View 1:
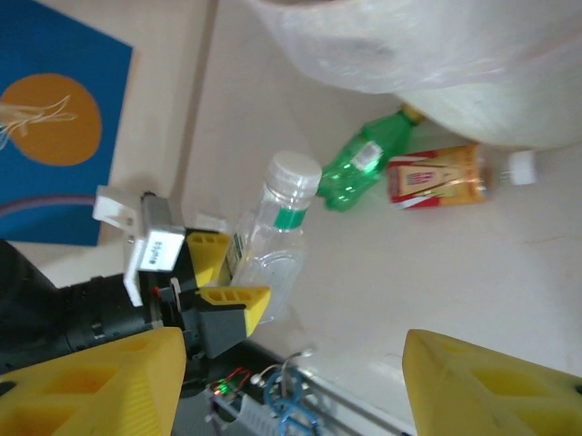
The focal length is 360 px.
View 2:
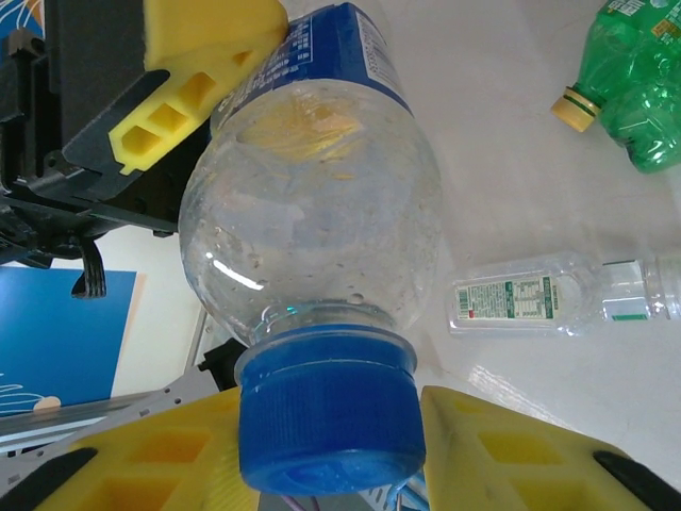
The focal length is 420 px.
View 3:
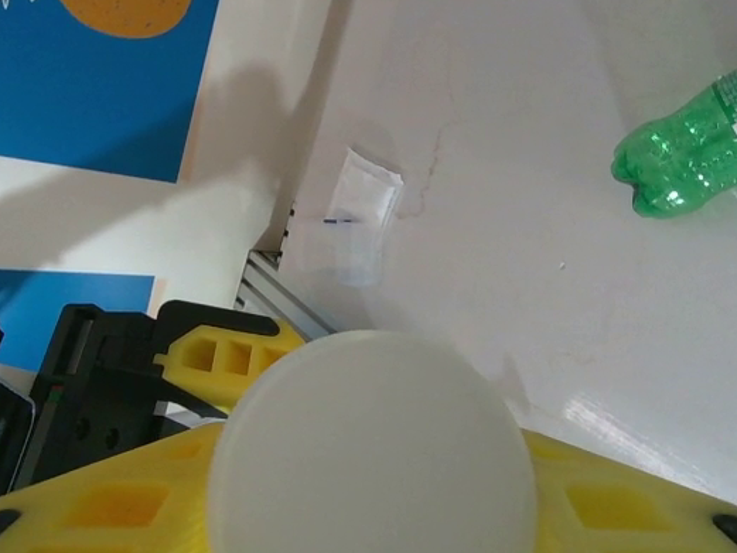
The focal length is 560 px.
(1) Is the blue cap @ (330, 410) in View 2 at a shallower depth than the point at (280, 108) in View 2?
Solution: Yes
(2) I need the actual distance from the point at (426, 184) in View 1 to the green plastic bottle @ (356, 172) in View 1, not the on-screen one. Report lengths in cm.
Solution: Somewhere around 8.4 cm.
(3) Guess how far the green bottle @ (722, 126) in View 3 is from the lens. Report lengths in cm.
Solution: It's about 29.7 cm away.
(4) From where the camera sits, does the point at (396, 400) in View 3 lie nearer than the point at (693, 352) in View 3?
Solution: Yes
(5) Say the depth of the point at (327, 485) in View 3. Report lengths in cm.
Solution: About 6.8 cm.
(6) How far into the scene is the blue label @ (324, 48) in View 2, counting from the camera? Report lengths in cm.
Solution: It's 10.6 cm away.
